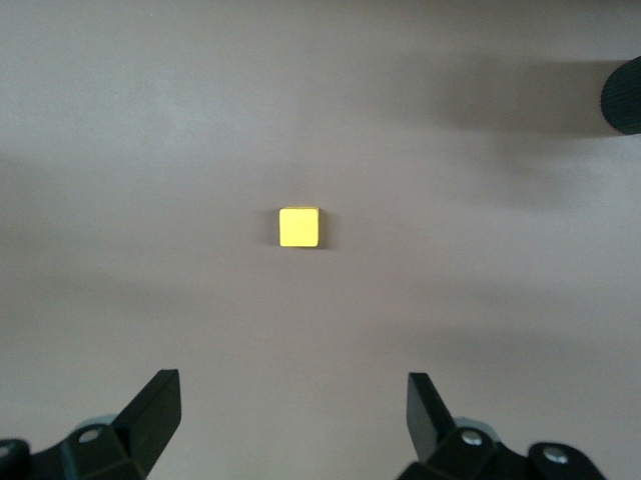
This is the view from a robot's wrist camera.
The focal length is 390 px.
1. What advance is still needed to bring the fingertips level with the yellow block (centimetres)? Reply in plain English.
Still 35.4cm.
